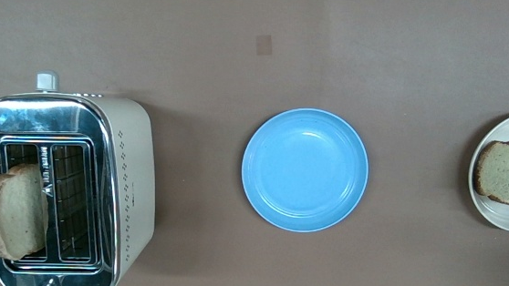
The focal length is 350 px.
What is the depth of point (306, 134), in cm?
56.4
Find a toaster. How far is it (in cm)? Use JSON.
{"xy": [88, 140], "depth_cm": 38.9}
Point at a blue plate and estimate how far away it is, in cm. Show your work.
Location: (305, 168)
Endpoints: (242, 170), (368, 170)
Apparent size = 368 - 242 = 126 px
Physical size ≈ 20.0 cm
Distance = focal length * physical size / apparent size = 350 * 20.0 / 126 = 55.6 cm
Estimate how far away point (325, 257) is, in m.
0.605
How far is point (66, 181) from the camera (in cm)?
41.9
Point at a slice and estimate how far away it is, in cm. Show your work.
Location: (13, 209)
Endpoints: (6, 173), (23, 256)
Apparent size = sqrt((23 - 6)^2 + (256 - 173)^2) = 85 px
Physical size ≈ 9.7 cm
Distance = focal length * physical size / apparent size = 350 * 9.7 / 85 = 39.9 cm
